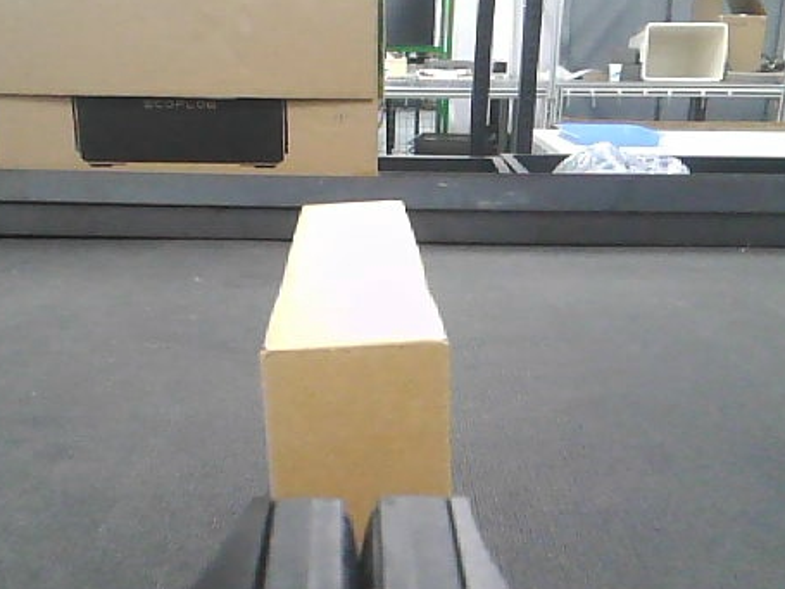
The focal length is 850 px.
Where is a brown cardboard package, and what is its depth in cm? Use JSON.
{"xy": [354, 358], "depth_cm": 19.7}
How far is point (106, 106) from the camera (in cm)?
99.0
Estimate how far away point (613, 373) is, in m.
0.620
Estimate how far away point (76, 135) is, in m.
1.006
